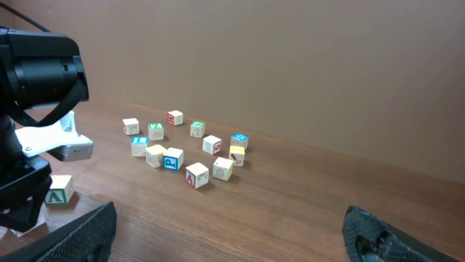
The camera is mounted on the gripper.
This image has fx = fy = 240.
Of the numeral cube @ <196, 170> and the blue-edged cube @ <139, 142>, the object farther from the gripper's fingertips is the blue-edged cube.
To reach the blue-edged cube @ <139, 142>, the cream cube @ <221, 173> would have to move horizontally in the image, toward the left.
